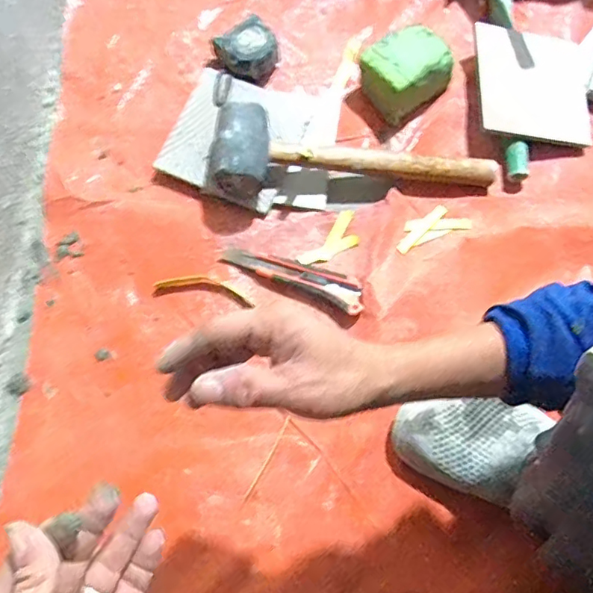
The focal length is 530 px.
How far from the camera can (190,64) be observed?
686 millimetres

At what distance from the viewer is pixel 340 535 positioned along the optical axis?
0.548m

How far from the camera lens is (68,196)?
2.071 ft

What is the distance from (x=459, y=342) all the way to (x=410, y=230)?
0.315 meters

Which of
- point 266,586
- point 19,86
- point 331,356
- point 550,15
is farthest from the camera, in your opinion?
point 550,15

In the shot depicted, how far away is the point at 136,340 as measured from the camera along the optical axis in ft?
1.930

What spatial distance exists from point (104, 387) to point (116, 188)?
0.239m

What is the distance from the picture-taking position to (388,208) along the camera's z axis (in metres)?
0.631

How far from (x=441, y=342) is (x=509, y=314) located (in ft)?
0.154

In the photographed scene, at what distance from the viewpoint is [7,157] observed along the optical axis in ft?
1.933

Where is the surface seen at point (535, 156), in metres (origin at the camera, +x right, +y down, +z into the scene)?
(0.292, -0.171, 0.654)

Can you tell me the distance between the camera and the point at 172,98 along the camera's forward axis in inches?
26.20

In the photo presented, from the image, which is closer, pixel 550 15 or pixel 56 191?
pixel 56 191

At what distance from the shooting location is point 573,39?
70.0 cm

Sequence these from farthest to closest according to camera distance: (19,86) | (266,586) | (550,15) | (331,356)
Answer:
(550,15) → (19,86) → (266,586) → (331,356)

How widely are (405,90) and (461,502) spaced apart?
462mm

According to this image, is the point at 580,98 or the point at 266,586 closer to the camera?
the point at 266,586

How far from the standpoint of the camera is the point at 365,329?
0.590 m

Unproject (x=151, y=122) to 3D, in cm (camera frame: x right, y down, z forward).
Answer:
(-18.1, -21.6, 66.4)

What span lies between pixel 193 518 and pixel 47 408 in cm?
19.8

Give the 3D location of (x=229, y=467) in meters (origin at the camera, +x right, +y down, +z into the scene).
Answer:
(-0.070, 0.178, 0.558)

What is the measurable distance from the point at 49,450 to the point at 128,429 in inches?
3.41

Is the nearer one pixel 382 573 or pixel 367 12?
pixel 382 573
